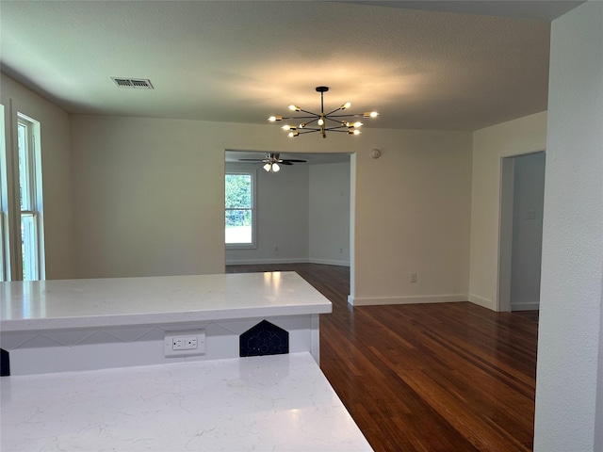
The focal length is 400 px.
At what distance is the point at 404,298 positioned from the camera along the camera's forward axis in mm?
5430

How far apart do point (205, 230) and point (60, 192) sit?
160 centimetres

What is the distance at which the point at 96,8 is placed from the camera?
6.65 ft

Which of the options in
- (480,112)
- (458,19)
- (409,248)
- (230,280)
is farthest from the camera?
(409,248)

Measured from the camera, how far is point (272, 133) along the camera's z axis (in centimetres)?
502

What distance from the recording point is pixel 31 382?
3.43 feet

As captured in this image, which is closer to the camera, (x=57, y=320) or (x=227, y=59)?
(x=57, y=320)

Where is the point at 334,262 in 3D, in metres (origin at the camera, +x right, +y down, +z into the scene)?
(0.73, 0.82, 8.95)

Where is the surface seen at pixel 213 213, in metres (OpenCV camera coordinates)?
(-1.09, -0.16, 4.92)

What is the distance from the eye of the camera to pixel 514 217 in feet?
16.9

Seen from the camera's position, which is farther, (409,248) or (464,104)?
(409,248)

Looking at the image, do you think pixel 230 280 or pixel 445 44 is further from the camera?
pixel 445 44

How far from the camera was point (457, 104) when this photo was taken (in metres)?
3.94

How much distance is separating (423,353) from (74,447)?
3.27 m

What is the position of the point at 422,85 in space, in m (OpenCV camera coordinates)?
(1.01, -1.17, 3.30)

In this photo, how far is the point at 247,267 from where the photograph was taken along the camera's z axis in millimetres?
8539

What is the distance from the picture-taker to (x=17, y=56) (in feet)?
8.82

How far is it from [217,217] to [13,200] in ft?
7.09

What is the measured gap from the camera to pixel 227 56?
270 cm

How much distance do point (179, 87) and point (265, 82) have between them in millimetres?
762

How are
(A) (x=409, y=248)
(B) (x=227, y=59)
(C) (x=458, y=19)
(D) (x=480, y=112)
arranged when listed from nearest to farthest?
(C) (x=458, y=19) → (B) (x=227, y=59) → (D) (x=480, y=112) → (A) (x=409, y=248)

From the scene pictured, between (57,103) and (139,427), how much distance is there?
4144 millimetres

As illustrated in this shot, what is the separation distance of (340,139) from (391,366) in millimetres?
2991
